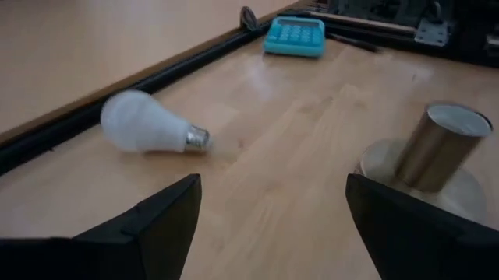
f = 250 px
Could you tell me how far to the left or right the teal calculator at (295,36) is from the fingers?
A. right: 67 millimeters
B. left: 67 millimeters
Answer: A. right: 67 millimeters
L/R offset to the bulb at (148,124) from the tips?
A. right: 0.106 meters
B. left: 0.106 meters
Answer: B. left: 0.106 meters
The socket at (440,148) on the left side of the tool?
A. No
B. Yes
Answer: A. No
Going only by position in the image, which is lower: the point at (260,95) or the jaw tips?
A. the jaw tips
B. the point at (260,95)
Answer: A. the jaw tips
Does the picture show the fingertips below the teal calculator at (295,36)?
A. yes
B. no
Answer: A. yes
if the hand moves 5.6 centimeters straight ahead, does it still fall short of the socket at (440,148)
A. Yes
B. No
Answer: A. Yes
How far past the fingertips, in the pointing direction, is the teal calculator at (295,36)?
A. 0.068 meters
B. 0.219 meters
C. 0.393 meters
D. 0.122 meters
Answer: C. 0.393 meters
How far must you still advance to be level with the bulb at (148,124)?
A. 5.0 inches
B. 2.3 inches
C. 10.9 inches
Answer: A. 5.0 inches
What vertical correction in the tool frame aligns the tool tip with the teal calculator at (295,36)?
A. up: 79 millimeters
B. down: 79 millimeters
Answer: A. up: 79 millimeters
